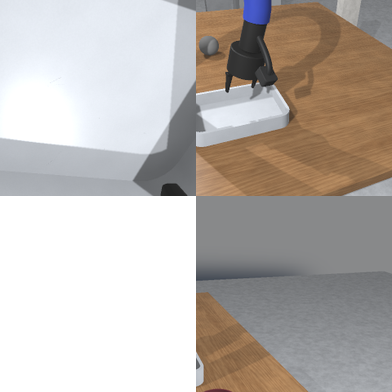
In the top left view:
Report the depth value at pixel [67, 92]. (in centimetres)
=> Roughly 16.4cm from the viewpoint.
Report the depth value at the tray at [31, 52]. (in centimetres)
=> Roughly 14.5cm from the viewpoint.
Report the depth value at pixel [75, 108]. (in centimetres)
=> Roughly 17.2cm from the viewpoint.
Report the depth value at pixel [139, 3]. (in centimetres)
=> Roughly 14.9cm from the viewpoint.
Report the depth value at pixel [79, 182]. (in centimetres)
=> Roughly 20.1cm from the viewpoint.
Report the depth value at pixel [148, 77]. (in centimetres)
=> Roughly 17.6cm from the viewpoint.
